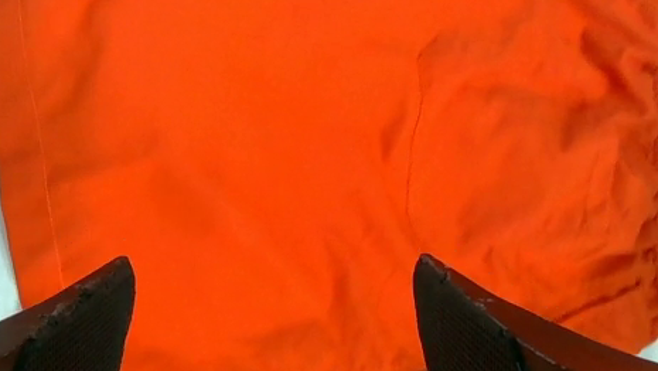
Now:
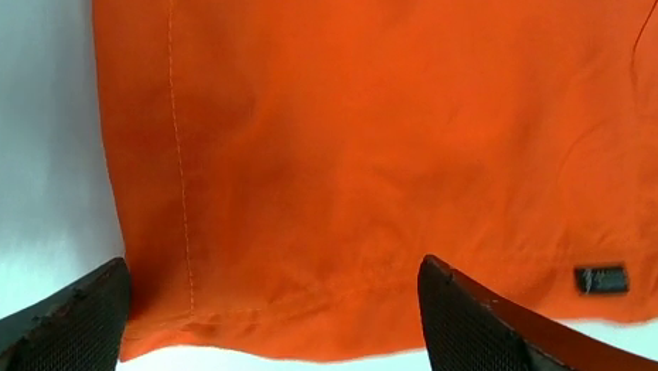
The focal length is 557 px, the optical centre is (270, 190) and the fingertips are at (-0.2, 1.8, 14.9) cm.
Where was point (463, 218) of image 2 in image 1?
[309, 357]
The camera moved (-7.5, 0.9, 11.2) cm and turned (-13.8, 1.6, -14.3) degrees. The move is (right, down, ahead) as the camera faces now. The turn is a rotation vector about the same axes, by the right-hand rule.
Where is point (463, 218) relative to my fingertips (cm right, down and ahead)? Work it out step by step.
Same point in image 1: (309, 357)
Lens distortion: small
Without the rotation = (309, 357) rotated by (13.8, -1.6, 14.3) degrees = (268, 222)
Parallax in x = 268 − 463 = -195 px
Pixels from centre = 268 − 270 = -2 px
Depth = (focal length × move right − pixels from centre × move ahead) / parallax = (557 × (-7.5) − (-2) × 11.2) / (-195) = (-4177.5 − (-22.4)) / (-195) = -4155.1 / (-195) = 21.3 cm
Right of the camera = (x − centre x) × depth / focal length = (463 − 270) × 21.3 / 557 = 7.4 cm
Down from the camera = (y − centre y) × depth / focal length = (218 − 190) × 21.3 / 557 = 1.1 cm
Offset = (right, down, depth) − fingertips = (7.4, 1.1, 21.3) − (-0.2, 1.8, 14.9) = (7.6, -0.7, 6.4) cm
Would closing now pinch that exact spot? no
